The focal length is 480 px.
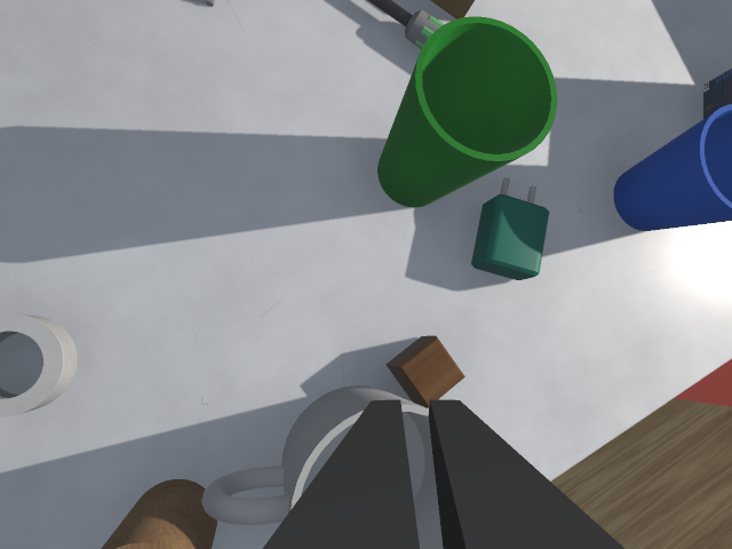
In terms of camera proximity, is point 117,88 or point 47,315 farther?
point 117,88

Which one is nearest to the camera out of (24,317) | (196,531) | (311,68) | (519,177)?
(196,531)

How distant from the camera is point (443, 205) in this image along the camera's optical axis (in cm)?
30.9

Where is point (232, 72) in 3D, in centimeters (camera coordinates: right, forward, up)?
(-8.1, 29.1, 12.3)

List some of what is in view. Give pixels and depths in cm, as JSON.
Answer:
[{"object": "cup", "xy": [472, 104], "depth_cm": 25.7}, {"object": "plug", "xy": [510, 236], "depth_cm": 28.7}, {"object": "block", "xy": [426, 371], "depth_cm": 26.2}]

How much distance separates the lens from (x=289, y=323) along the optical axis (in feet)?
0.914

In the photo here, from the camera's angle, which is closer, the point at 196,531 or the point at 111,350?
the point at 196,531

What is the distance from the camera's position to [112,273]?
0.262 meters

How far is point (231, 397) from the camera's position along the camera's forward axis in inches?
10.48

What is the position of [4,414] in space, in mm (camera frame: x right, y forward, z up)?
(-171, 226, -66)

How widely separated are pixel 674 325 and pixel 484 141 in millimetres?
199

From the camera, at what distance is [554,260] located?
0.321 meters

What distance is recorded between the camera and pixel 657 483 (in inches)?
28.41

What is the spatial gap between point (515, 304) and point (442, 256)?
0.058 m

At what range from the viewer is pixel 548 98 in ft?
0.693

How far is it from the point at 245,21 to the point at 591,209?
0.260 metres

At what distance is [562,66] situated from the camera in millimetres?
343

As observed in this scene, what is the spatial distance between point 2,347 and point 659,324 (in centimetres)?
40.0
